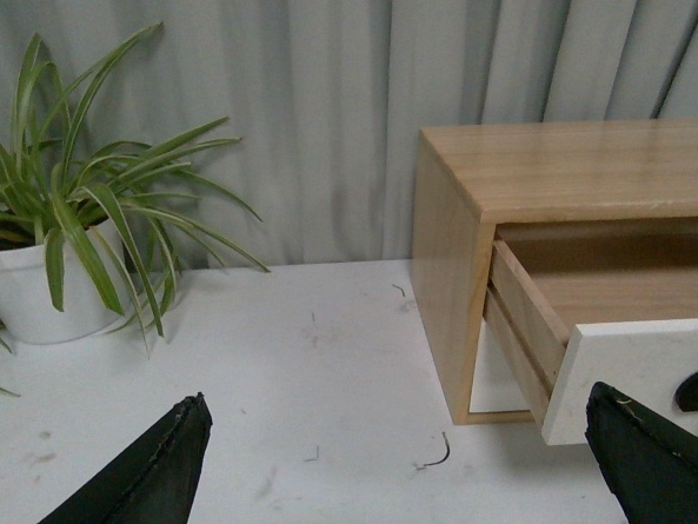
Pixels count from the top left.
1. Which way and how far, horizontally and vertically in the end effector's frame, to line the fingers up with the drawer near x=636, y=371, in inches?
Shift 5.5 in to the right and 3.3 in down.
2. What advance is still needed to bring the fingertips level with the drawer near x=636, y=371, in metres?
Roughly 0.104 m ahead of the tips.
